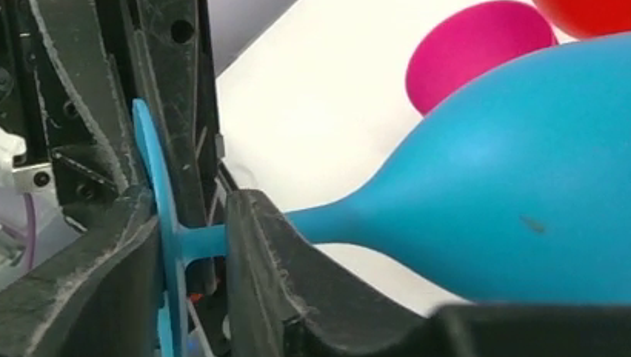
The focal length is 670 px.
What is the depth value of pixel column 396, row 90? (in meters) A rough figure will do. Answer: 0.64m
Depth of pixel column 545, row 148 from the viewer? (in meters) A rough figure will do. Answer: 0.16m
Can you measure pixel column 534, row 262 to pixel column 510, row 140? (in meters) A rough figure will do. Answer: 0.03m
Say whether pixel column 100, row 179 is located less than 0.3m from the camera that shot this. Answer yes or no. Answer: yes
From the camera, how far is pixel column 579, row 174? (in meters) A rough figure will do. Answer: 0.16m
